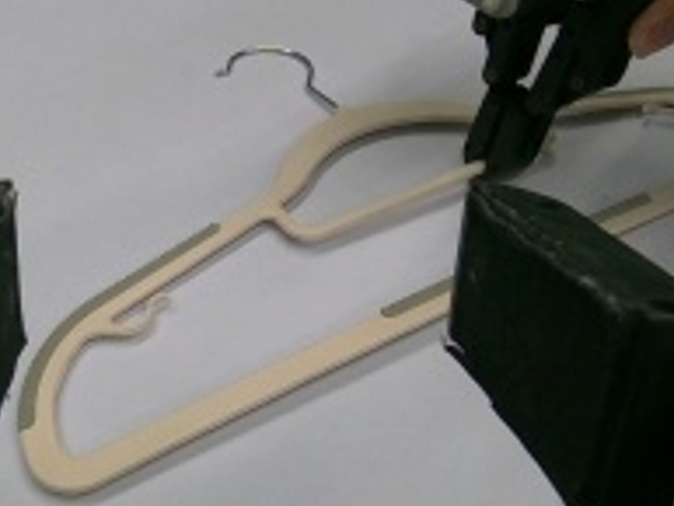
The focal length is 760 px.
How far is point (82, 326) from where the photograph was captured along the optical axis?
272mm

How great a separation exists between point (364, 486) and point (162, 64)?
0.270 metres

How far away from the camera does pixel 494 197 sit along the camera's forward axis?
10.5 centimetres

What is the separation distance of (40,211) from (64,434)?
0.117 meters

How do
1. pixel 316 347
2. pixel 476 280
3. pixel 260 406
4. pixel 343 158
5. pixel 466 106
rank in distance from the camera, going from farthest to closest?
pixel 466 106 > pixel 343 158 > pixel 316 347 > pixel 260 406 > pixel 476 280

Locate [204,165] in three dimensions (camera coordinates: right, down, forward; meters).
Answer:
(-0.063, -0.042, 0.356)

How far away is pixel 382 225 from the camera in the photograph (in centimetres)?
34.4

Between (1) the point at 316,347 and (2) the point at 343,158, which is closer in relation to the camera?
(1) the point at 316,347

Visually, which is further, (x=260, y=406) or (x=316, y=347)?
(x=316, y=347)

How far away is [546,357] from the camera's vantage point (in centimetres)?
9.2

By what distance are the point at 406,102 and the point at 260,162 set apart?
0.092 meters

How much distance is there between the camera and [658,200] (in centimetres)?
38.2

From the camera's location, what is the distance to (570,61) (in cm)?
31.7

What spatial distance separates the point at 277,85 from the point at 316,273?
0.474 feet

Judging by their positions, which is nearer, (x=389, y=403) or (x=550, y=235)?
(x=550, y=235)

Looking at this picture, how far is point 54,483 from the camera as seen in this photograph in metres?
0.225

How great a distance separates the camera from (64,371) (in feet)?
0.841

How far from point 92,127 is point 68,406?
16.7 cm

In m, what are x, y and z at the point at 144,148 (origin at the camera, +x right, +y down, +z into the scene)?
(-0.093, -0.051, 0.359)

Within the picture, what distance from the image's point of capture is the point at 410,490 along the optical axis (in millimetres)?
251

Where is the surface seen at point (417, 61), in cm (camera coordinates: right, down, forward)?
(4.5, -11.2, 45.4)

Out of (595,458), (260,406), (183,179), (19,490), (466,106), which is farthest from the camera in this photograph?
(466,106)

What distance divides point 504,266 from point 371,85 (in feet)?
1.123
